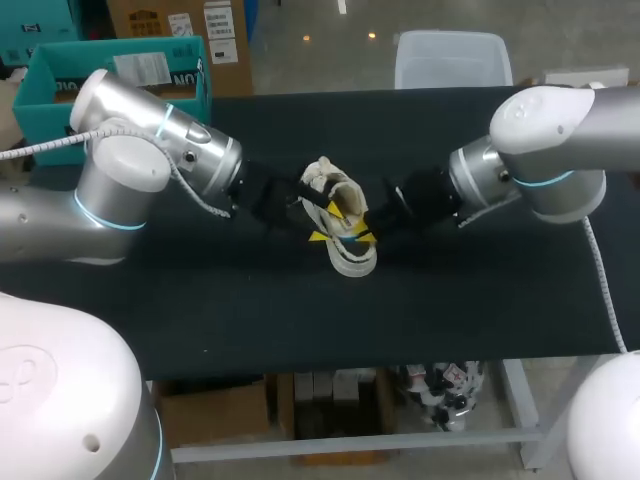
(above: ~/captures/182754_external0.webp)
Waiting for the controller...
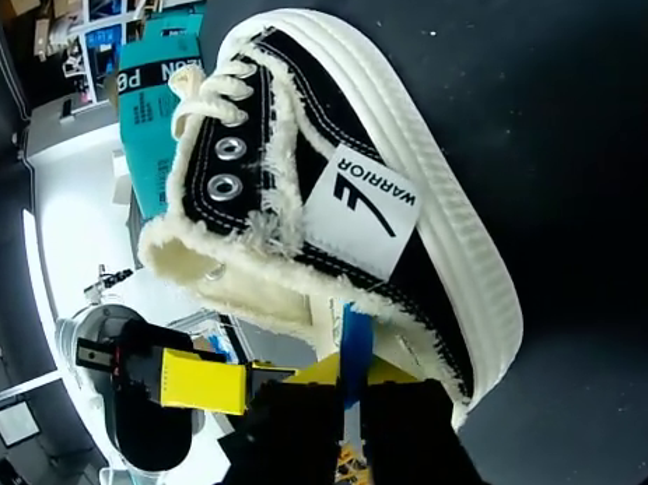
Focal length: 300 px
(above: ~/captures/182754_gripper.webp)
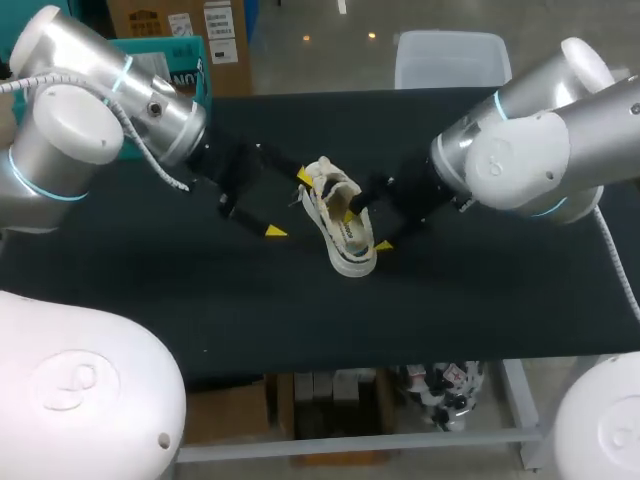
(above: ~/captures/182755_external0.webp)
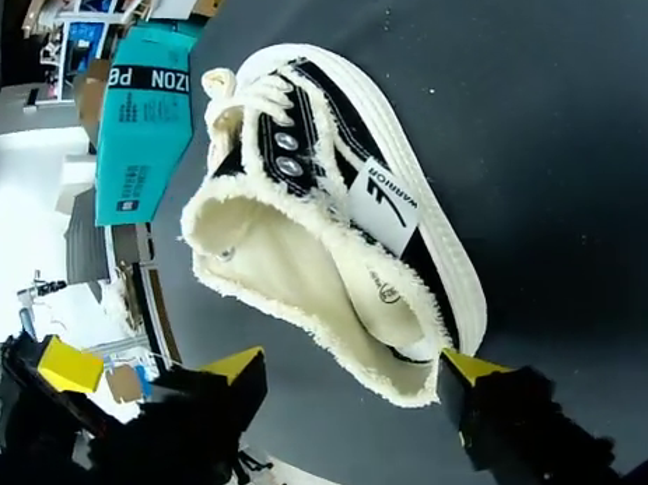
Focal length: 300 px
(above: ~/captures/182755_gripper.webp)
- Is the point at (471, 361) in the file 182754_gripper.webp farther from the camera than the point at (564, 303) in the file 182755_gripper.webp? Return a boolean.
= False
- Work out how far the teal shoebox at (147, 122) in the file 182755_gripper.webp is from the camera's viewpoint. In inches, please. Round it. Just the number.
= 14
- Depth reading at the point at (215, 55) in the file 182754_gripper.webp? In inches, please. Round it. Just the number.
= 13
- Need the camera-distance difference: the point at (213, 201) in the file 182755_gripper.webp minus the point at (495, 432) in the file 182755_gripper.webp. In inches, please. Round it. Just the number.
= 2
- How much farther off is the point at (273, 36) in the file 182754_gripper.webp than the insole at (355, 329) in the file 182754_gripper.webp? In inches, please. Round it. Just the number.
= 1
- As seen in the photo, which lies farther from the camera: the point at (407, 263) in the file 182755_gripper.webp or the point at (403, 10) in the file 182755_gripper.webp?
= point at (403, 10) in the file 182755_gripper.webp
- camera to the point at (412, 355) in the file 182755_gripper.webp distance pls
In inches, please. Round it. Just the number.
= 6
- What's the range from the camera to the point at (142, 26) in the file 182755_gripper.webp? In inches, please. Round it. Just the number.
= 33
